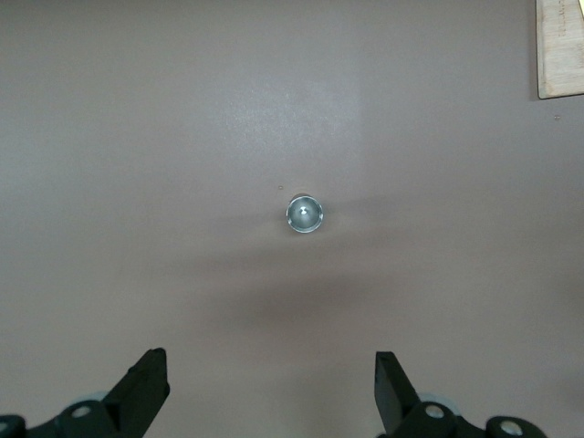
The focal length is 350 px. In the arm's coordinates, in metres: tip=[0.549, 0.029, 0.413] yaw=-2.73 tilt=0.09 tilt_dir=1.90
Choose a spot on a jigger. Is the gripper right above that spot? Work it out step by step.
Jigger: at (306, 214)
Going straight down, the gripper lands at: (290, 215)
Gap right in the picture ≈ 0.023 m
Gap up in the picture ≈ 0.018 m
Picture right, in the arm's axes = (cos(yaw), sin(yaw)) = (cos(-2.73), sin(-2.73)) = (-0.916, -0.400)
Picture up, in the arm's axes = (-sin(yaw), cos(yaw)) = (0.400, -0.916)
Move = gap right * picture right + gap up * picture up = 0.023 * (-0.916, -0.400) + 0.018 * (0.400, -0.916) = (-0.014, -0.026) m
Target = tip + move = (0.549, 0.029) + (-0.014, -0.026) = (0.535, 0.003) m
Length of the move = sqrt((-0.014)^2 + (-0.026)^2) = 0.030 m
Lined up (within 0.02 m)? 0.030 >= 0.02, so no
